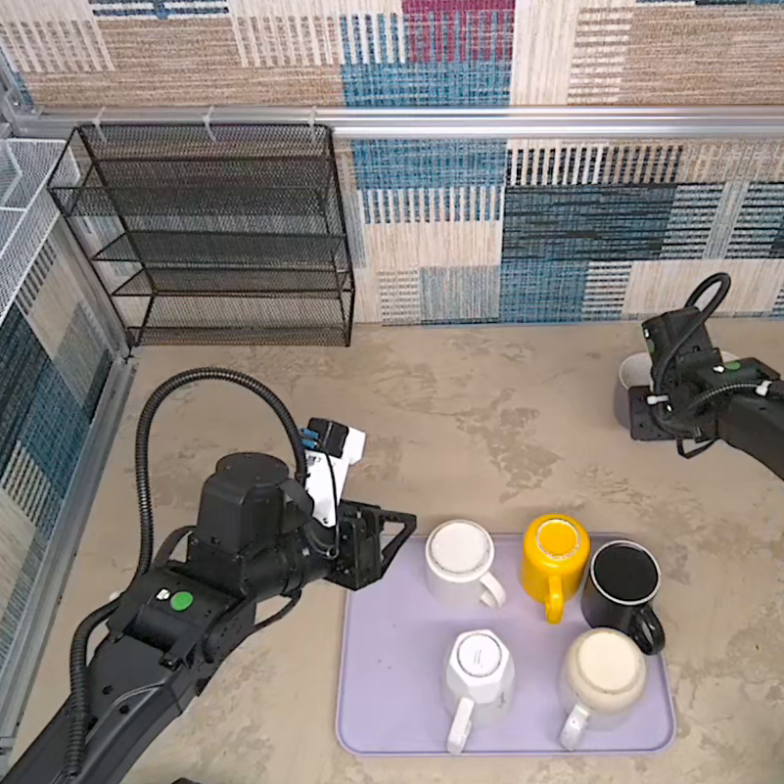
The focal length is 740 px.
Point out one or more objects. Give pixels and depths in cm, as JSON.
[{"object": "cream upside-down mug", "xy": [605, 668], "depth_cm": 78.8}, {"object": "black mesh wire shelf", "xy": [199, 234], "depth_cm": 112.6}, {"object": "white upside-down mug", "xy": [458, 556], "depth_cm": 88.6}, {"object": "black ceramic mug", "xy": [623, 576], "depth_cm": 84.8}]
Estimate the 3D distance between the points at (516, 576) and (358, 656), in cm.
21.8
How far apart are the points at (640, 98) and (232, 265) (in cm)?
65.1
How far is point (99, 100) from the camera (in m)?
0.950
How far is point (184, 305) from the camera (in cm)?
121.2
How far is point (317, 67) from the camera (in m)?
0.926
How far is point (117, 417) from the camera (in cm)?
114.7
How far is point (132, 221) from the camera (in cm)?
109.0
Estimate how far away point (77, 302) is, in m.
1.146
